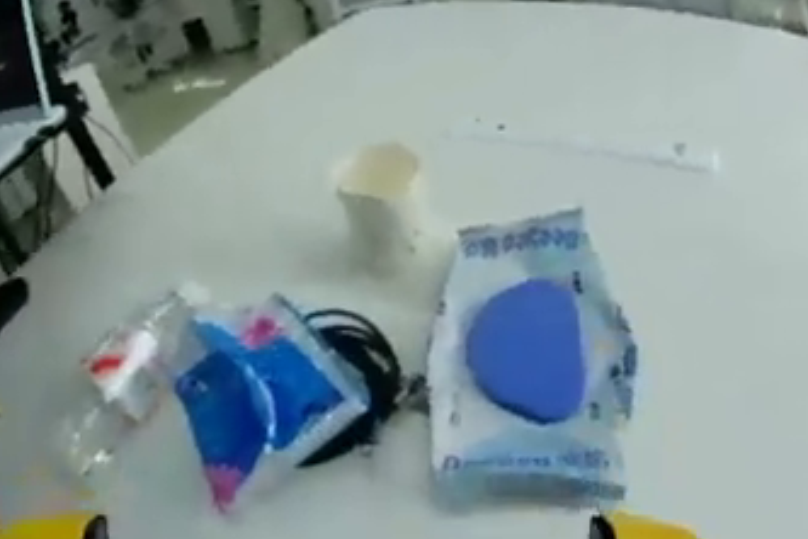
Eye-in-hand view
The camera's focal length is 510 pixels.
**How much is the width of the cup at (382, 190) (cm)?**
I'd put it at 5.6 centimetres.

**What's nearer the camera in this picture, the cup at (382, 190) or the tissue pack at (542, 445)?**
Going with the tissue pack.

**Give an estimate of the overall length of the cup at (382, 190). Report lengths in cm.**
Around 9.3 centimetres, longest side.

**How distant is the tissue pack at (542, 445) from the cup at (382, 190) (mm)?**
Estimated: 200 millimetres.

